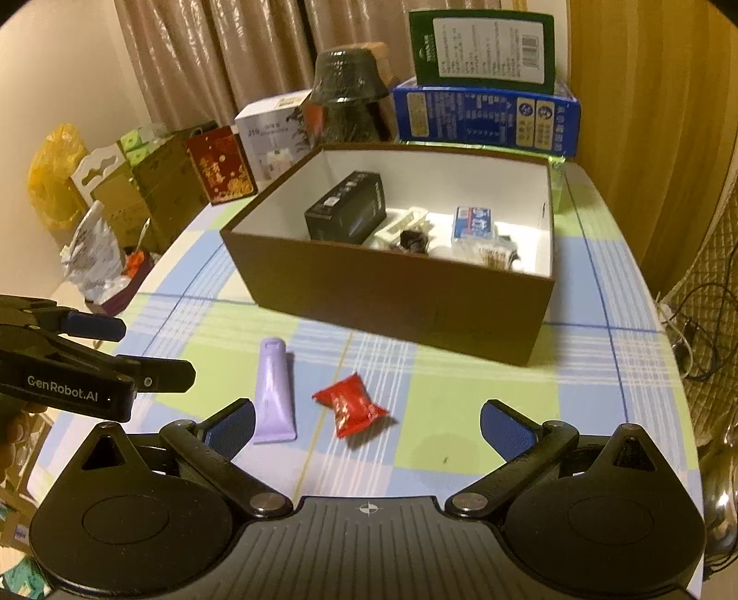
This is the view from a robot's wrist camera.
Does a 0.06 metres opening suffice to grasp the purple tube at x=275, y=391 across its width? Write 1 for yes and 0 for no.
1
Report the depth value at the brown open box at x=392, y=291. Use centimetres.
31.1 centimetres
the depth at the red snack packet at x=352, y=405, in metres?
0.294 metres
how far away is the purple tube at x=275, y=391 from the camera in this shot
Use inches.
12.5 inches
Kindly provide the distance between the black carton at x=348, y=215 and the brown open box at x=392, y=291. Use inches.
6.7 inches
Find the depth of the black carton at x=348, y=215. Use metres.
0.432 metres
